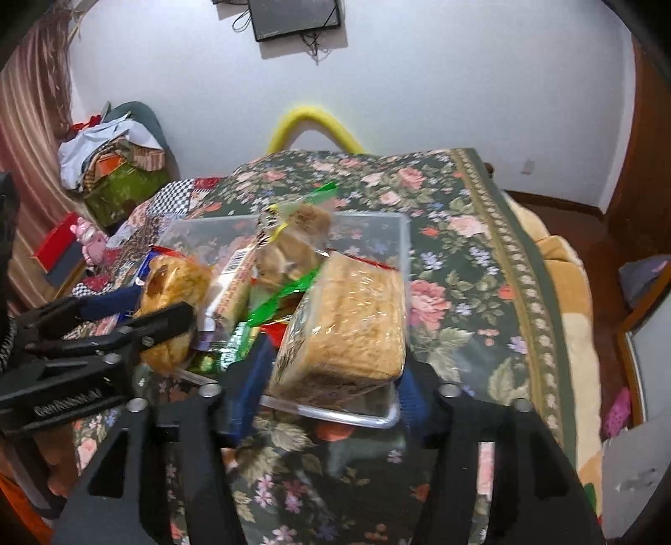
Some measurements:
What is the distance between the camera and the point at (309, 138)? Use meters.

approximately 1.216 m

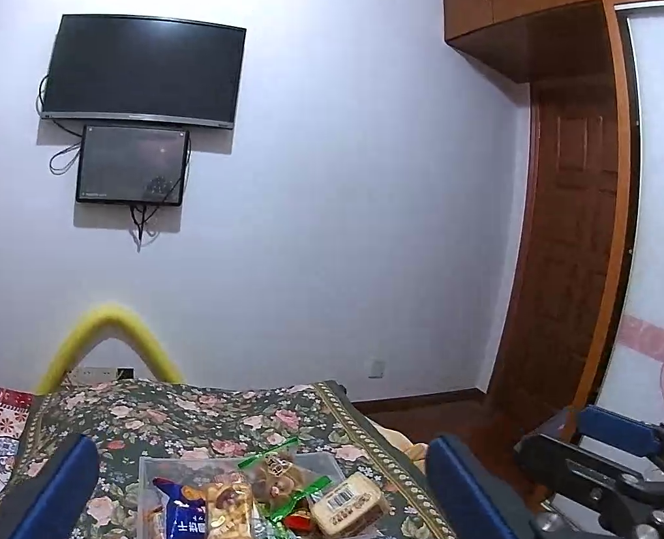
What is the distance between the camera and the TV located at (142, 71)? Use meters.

approximately 1.220 m

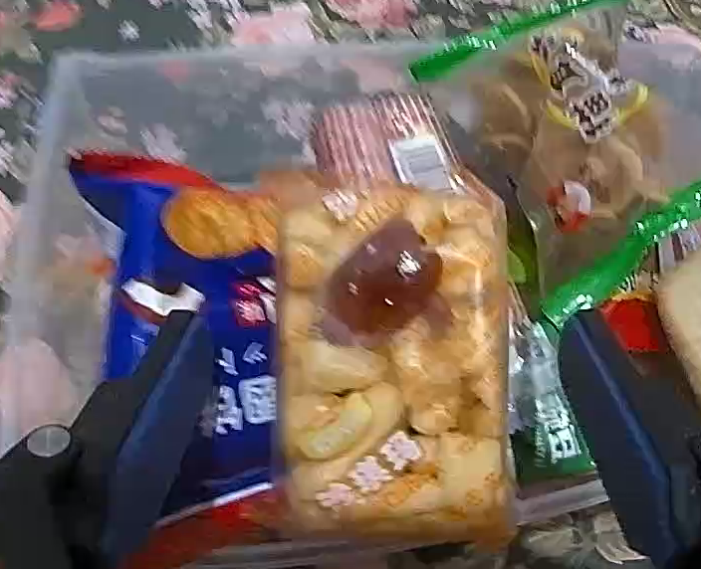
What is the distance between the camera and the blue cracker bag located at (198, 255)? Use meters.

approximately 0.134 m

